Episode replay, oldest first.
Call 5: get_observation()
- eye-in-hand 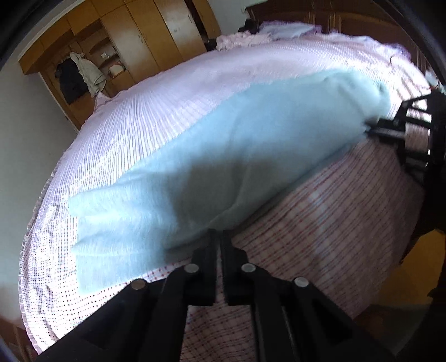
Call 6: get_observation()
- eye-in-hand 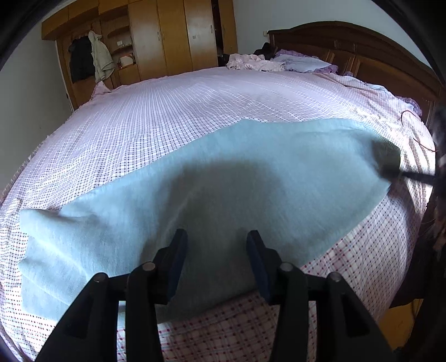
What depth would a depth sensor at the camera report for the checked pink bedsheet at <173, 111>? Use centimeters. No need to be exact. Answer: 35 cm.
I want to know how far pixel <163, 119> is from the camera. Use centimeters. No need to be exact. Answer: 32 cm.
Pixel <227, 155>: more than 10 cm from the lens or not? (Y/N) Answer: Y.
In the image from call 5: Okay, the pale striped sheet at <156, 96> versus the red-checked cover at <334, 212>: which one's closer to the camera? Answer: The red-checked cover.
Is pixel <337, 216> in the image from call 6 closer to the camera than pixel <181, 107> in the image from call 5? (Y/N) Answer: Y.
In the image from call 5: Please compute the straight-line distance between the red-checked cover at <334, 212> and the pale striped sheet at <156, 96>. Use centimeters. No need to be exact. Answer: 56 cm.
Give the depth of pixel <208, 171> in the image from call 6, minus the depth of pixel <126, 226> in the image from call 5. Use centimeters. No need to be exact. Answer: 3 cm.
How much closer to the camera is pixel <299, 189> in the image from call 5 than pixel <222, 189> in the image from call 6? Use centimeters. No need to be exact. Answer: 3 cm.
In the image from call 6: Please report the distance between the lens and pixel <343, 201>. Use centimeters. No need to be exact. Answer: 14 cm.
